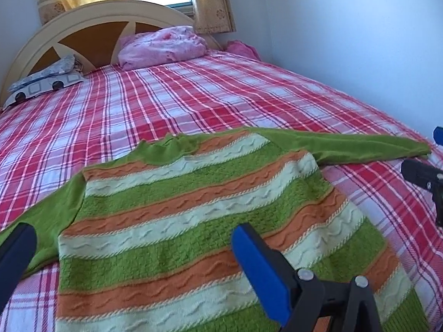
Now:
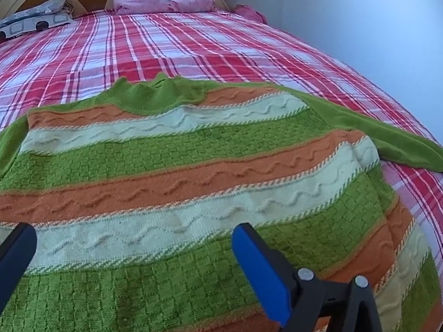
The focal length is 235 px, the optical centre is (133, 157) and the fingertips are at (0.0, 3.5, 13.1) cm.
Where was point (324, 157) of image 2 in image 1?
[274, 174]
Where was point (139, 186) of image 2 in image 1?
[163, 206]
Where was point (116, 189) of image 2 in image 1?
[151, 209]
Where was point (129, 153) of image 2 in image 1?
[155, 189]
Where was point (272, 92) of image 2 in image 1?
[244, 135]
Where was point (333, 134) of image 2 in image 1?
[284, 157]
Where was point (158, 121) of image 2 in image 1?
[169, 168]
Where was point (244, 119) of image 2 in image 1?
[223, 159]
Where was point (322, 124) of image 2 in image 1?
[279, 151]
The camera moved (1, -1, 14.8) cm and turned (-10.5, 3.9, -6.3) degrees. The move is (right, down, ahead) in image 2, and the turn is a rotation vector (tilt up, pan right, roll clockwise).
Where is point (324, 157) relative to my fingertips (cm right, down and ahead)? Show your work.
Same point in image 1: (274, 174)
Lens distortion: too large to triangulate
Estimated depth ≈ 15.6 cm
Right of the camera ≈ 16.8 cm
Down from the camera ≈ 0.0 cm
From the fingertips = (right, down, depth) - fingertips = (16.8, 0.0, 15.6) - (0.0, 3.5, 13.1) = (16.8, -3.5, 2.5) cm
Between the fingers? no
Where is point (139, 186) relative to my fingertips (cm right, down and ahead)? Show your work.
Same point in image 1: (163, 206)
Lens distortion: too large to triangulate
Estimated depth ≈ 16.8 cm
Right of the camera = (x - centre x) * depth / focal length = (139 - 133) * 16.8 / 235 = 0.4 cm
Down from the camera = (y - centre y) * depth / focal length = (186 - 157) * 16.8 / 235 = 2.1 cm
From the fingertips = (right, down, depth) - fingertips = (0.4, 2.1, 16.8) - (0.0, 3.5, 13.1) = (0.4, -1.4, 3.7) cm
Between the fingers? no
